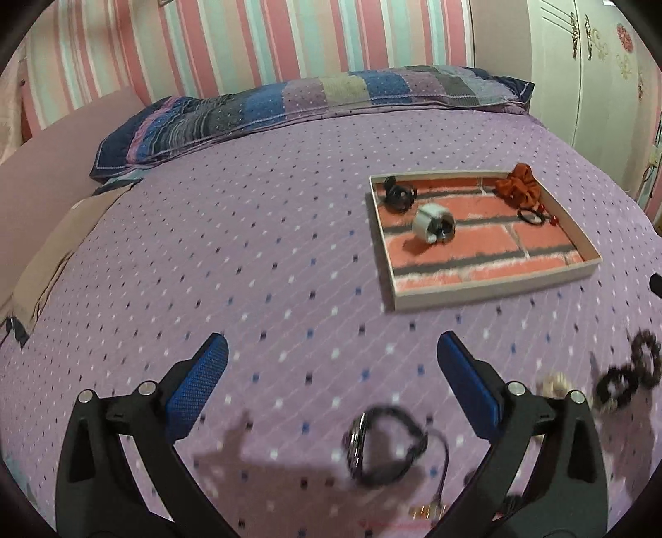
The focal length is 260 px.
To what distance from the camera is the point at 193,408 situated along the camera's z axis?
0.072 m

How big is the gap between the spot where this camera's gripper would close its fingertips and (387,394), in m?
0.117

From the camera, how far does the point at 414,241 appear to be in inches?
12.98

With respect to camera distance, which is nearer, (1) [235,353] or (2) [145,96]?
(1) [235,353]

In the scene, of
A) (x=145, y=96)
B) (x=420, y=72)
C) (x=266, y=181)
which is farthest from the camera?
(x=145, y=96)

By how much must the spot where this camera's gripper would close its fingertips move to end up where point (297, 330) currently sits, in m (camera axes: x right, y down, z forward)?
(-0.035, 0.035, 0.131)

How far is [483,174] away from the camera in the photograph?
38.3 cm

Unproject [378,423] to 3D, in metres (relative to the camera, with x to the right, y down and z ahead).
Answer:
(0.040, 0.133, 0.181)

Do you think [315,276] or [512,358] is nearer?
[512,358]

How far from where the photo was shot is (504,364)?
19.4cm

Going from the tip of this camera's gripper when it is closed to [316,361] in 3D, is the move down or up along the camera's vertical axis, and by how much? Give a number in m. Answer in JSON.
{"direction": "down", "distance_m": 0.059}

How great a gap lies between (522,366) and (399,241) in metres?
0.222

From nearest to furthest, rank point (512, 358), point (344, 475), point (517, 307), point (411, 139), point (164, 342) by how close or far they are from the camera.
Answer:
1. point (344, 475)
2. point (512, 358)
3. point (517, 307)
4. point (164, 342)
5. point (411, 139)

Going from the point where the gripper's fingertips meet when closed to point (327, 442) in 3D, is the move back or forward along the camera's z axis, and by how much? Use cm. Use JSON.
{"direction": "forward", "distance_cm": 4.4}

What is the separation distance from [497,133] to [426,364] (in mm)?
776

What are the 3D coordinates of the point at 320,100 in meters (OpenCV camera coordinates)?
(-0.040, -0.613, 0.819)

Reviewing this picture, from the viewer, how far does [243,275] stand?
0.331 m

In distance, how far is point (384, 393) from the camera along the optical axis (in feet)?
0.660

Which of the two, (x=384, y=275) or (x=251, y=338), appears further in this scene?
(x=384, y=275)

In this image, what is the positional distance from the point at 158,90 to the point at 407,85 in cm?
160.3

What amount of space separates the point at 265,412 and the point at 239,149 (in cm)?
78.4

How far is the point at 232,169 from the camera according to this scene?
613 millimetres

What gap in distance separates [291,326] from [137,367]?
21.7 centimetres

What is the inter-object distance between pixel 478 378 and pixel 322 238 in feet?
0.991

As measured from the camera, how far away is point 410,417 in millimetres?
177

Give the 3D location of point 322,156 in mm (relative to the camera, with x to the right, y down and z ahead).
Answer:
(-19, -252, 565)

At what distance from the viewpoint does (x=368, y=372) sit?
0.219 m
